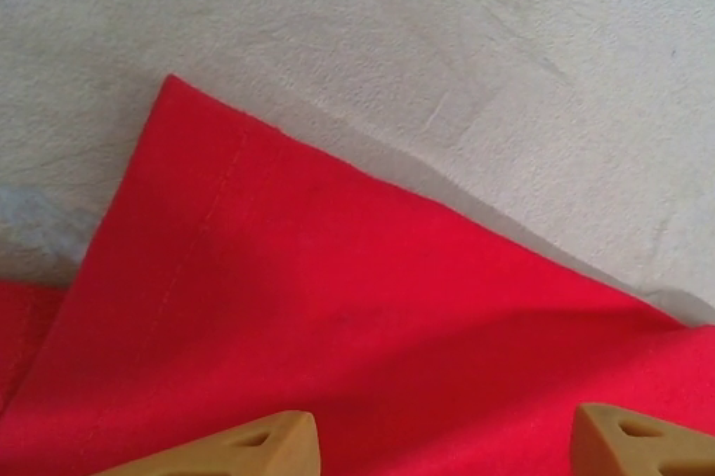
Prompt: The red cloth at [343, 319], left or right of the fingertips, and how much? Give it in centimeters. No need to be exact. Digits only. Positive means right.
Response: -2

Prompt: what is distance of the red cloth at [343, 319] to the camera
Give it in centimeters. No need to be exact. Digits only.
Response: 12

